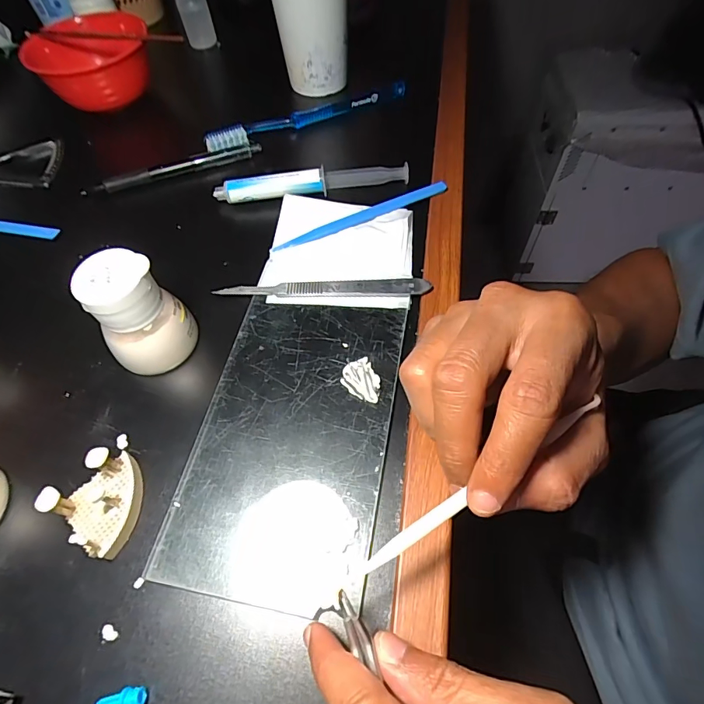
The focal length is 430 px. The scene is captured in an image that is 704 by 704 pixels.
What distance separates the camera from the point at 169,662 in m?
0.187

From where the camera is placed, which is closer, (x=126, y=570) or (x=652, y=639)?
(x=126, y=570)

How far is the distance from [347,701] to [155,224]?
31.9cm

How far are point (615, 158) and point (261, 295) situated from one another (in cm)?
92.7

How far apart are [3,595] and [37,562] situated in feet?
0.059

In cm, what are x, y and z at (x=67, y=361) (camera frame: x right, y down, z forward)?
(-17.7, 0.6, 26.8)

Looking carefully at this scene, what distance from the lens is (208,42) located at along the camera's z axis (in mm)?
467

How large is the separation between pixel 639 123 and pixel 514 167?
396 mm

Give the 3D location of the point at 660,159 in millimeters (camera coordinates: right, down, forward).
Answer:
(628, -392, 882)

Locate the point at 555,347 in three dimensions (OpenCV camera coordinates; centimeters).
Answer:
(7.8, -0.2, 16.5)

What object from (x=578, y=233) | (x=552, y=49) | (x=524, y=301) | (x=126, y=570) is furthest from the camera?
(x=578, y=233)

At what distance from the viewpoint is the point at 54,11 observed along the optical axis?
49.0cm

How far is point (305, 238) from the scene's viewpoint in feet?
1.014

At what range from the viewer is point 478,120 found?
41.37 inches

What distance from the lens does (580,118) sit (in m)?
0.824

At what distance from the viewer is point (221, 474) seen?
0.226 metres

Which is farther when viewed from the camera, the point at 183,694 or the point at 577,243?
the point at 577,243

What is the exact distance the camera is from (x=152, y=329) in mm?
243

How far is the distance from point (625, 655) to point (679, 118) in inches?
36.77

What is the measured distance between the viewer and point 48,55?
14.70 inches

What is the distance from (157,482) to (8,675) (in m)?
0.094

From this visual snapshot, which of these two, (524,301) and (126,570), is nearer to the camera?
(524,301)

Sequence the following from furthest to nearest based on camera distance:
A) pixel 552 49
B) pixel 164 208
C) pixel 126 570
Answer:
pixel 552 49
pixel 164 208
pixel 126 570
